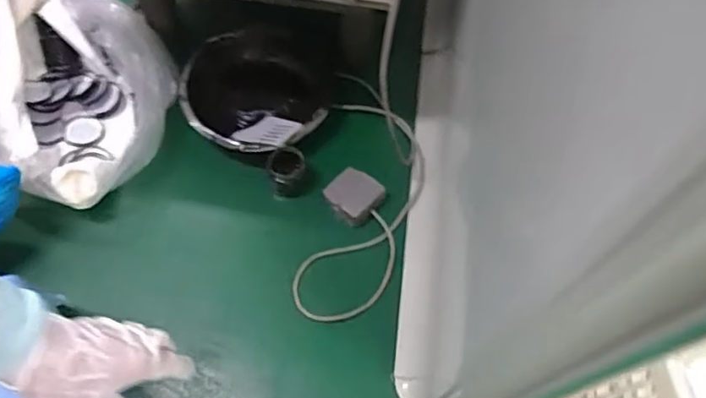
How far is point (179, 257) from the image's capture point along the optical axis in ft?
3.10

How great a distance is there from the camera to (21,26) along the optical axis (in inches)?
40.72

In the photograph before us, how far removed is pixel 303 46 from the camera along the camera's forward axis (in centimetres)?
109.3

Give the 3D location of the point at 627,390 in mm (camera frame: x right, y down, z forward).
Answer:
(293, 205, 625)

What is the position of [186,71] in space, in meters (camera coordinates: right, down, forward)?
(-0.305, -0.234, 1.069)

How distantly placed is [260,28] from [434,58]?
0.34m

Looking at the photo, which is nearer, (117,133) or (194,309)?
(194,309)

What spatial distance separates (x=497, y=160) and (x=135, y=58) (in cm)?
66.0

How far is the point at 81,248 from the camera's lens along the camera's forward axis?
94.1cm

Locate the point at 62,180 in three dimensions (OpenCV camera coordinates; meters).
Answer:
(-0.461, -0.029, 0.927)

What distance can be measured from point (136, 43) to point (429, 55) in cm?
54.7

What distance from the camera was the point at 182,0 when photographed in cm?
109.2

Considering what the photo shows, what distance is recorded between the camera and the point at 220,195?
3.214ft

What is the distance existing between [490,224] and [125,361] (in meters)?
0.66

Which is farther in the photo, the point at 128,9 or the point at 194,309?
the point at 128,9

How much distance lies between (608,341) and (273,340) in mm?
609

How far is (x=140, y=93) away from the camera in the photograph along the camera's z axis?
1054 millimetres

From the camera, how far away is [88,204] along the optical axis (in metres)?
0.93

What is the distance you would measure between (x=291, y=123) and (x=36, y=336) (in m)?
0.70

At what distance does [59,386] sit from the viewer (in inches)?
14.54

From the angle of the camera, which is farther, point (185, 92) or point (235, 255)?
point (185, 92)
